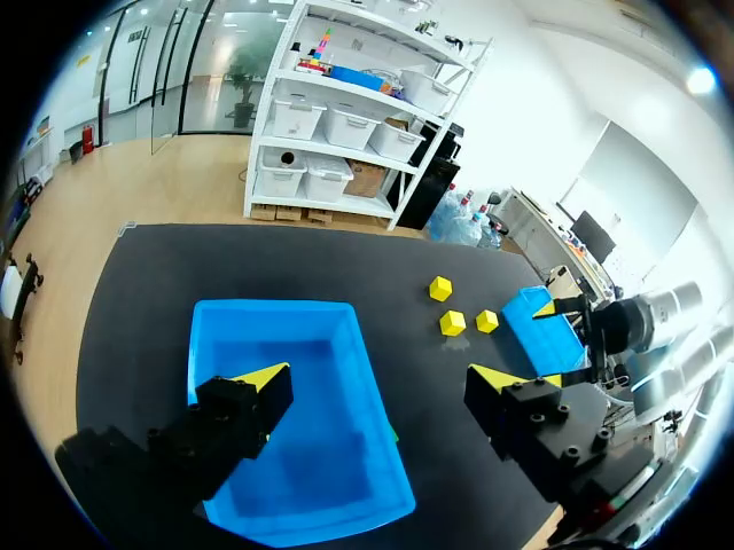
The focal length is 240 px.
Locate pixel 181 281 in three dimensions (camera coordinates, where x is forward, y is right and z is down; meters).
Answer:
(0.257, -0.276, 0.002)

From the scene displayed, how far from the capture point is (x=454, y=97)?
1132mm

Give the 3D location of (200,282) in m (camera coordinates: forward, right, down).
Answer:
(0.271, -0.248, 0.003)

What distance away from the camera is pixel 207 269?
0.288 metres

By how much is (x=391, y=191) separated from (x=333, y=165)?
609 mm

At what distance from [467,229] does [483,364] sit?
1556mm

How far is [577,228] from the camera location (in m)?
2.182

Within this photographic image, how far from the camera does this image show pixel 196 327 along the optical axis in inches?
6.71

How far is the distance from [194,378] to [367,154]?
1476 millimetres

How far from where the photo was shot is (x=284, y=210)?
1494 millimetres

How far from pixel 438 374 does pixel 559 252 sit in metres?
3.225

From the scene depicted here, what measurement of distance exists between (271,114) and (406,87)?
874 millimetres

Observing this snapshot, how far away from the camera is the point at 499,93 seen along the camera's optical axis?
1.591 m

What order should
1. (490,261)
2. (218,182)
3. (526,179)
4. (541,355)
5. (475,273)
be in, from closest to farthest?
(541,355), (475,273), (490,261), (218,182), (526,179)

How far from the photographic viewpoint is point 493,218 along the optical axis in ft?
7.253

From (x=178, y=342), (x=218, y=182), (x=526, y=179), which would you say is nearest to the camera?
(x=178, y=342)

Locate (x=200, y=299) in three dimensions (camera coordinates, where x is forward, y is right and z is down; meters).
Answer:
(0.258, -0.237, 0.026)

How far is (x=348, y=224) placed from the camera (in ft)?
5.749

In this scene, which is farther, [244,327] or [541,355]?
[541,355]

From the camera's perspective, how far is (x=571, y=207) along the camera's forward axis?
2633 millimetres

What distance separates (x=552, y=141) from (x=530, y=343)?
3.144 meters

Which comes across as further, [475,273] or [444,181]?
[444,181]

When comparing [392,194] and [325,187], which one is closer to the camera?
[325,187]
